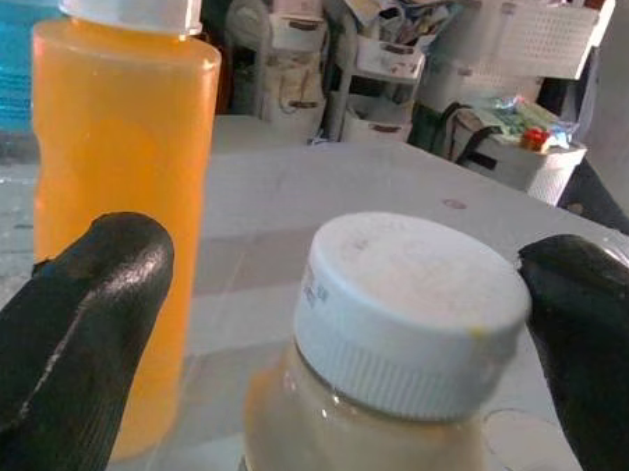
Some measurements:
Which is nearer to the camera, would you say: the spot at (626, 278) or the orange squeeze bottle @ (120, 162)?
spot at (626, 278)
